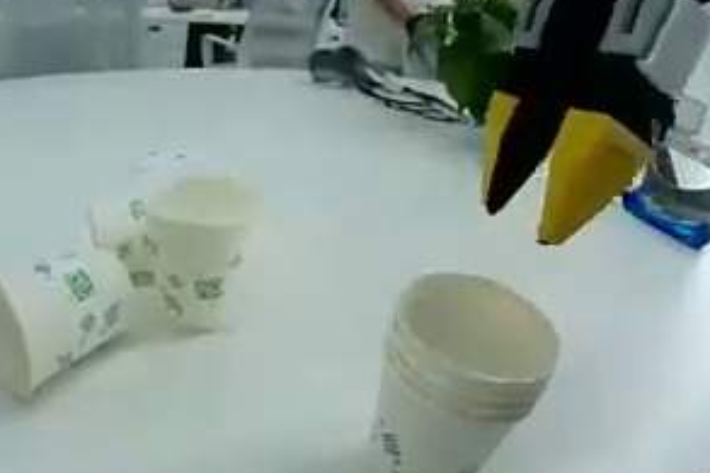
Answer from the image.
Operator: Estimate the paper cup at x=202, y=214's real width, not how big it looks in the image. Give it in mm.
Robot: 56 millimeters
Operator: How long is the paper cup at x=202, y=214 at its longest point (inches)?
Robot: It's about 3.9 inches long.
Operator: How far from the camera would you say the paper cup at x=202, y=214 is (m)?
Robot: I'd say 0.308 meters.
